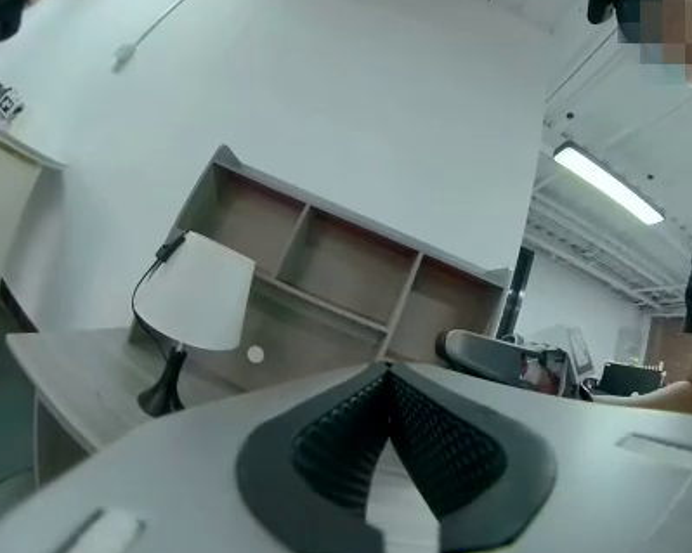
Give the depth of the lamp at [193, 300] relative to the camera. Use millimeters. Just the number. 418
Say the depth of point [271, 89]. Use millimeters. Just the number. 804
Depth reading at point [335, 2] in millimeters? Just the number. 839
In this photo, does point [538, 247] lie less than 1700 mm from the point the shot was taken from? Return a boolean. false
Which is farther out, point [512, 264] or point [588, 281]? point [588, 281]
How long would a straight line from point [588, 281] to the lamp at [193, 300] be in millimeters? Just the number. 4910
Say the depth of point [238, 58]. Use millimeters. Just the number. 819
